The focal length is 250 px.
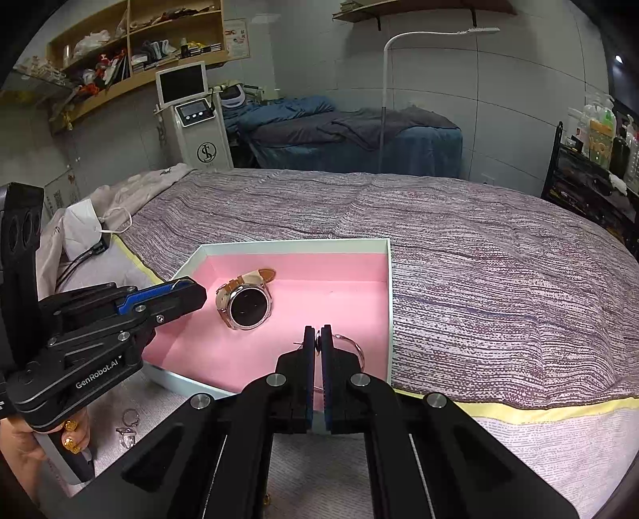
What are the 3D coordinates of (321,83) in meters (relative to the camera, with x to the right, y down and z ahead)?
(0.017, -1.630, 1.697)

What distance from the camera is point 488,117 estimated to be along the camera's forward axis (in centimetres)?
84.3

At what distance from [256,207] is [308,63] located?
218.8 centimetres

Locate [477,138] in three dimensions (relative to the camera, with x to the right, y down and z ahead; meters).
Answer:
(0.842, -0.696, 0.967)

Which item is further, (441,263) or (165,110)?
(165,110)

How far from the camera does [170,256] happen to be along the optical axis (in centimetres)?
31.9

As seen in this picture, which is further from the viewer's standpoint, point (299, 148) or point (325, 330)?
point (299, 148)

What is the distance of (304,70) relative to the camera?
176.4 centimetres

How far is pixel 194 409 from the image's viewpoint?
0.060 meters

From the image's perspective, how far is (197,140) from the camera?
1223 mm

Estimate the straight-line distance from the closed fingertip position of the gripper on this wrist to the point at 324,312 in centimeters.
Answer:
8.3

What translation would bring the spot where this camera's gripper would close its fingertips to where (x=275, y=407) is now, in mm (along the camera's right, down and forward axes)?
(-15, 9, -58)

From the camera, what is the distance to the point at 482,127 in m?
0.905

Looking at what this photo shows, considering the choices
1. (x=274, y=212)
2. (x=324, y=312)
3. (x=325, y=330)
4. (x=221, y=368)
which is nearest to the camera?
(x=325, y=330)

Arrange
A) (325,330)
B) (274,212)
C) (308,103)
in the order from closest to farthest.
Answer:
(325,330) → (274,212) → (308,103)

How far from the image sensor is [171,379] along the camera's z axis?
130mm

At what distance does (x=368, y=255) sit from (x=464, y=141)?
132.2cm

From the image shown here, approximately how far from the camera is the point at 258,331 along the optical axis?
0.204 meters

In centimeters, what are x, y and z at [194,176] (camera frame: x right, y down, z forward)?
(-35.9, -26.7, 60.5)

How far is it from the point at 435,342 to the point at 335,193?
312mm

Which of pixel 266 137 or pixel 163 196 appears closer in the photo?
pixel 163 196

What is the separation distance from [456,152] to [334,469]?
3.876ft

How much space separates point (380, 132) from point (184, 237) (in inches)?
29.24

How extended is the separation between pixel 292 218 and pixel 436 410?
1.069ft

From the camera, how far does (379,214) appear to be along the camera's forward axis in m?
0.322

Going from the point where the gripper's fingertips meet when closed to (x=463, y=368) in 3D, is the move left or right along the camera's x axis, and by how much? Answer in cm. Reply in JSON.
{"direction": "right", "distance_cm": 10.1}

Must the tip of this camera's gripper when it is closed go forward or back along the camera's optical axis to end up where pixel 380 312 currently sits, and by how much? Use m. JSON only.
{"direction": "forward", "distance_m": 0.071}
